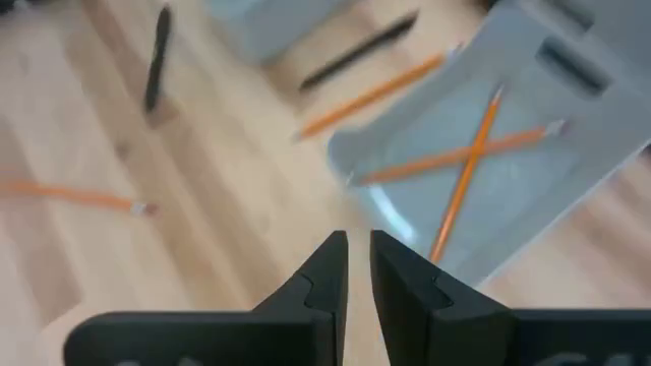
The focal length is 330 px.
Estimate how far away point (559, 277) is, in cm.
26.2
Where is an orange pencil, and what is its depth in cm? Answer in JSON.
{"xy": [382, 90], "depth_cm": 32.6}
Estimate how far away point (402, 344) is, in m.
0.075
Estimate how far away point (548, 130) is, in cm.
28.7
